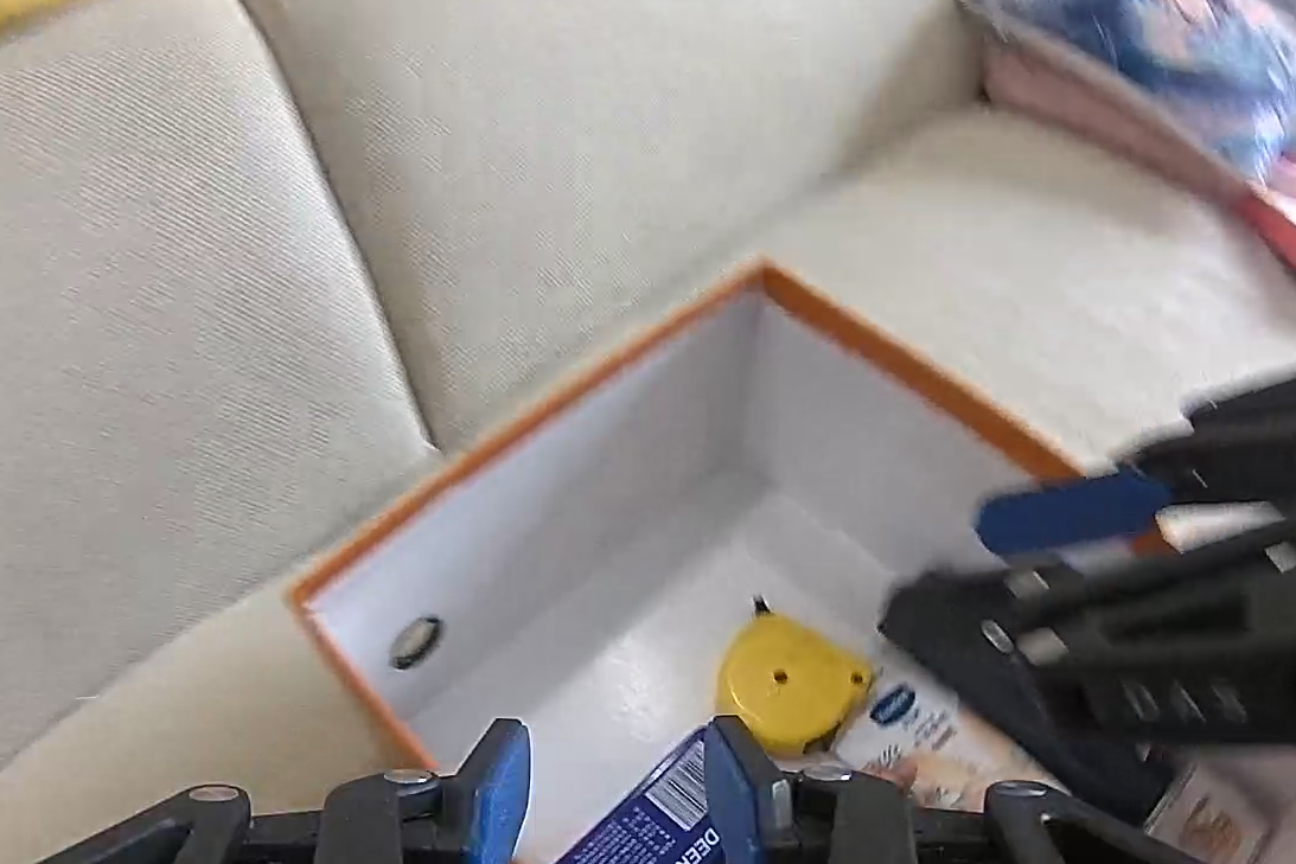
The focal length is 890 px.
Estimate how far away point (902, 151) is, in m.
0.640
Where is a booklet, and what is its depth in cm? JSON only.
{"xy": [921, 746], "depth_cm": 31.3}
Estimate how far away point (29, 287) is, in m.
0.303
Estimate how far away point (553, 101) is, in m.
0.452
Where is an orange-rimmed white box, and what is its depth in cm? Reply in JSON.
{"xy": [862, 337], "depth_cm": 30.1}
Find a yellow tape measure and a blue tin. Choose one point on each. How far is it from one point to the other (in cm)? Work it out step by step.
Yellow tape measure: at (791, 686), depth ~ 31.9 cm
Blue tin: at (649, 858), depth ~ 29.3 cm
Gap across the image ~ 7.7 cm
Depth gap = 31.9 - 29.3 = 2.6 cm
Straight-line distance = sqrt(gap across the image**2 + depth gap**2) = sqrt(7.7**2 + 2.6**2) = 8.1 cm
